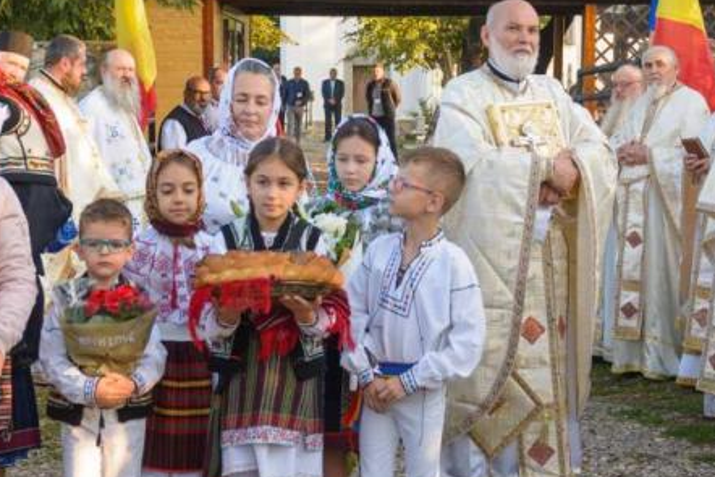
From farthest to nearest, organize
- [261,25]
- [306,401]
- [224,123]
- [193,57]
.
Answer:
[261,25] > [193,57] > [224,123] > [306,401]

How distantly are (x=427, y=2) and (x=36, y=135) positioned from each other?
14.2 meters

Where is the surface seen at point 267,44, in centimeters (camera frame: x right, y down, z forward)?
(-277, -604, 4879)

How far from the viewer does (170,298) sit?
203 inches

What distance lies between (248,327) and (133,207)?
17.7ft

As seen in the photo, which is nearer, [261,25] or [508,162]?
[508,162]

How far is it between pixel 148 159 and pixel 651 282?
341 centimetres

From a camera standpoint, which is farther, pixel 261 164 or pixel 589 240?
pixel 589 240

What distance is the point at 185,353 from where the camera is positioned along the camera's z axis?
522 cm

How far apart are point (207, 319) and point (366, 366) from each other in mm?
548

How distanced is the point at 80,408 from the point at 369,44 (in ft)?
113

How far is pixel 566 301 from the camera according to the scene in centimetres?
644

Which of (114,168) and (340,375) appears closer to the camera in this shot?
(340,375)

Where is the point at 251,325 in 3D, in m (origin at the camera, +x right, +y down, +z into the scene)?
(-0.33, 0.28, 4.95)

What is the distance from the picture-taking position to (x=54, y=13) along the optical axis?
14.8 m

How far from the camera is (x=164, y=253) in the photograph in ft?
17.1

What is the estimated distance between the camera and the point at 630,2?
2023cm

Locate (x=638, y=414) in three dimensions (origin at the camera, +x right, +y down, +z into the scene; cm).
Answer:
(164, 103, 895)

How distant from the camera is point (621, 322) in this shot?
33.9 feet

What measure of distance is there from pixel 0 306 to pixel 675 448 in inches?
166

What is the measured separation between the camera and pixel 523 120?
6453 millimetres

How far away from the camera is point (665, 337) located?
33.4 ft

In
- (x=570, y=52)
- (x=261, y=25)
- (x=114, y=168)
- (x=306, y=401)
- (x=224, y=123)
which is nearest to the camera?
(x=306, y=401)
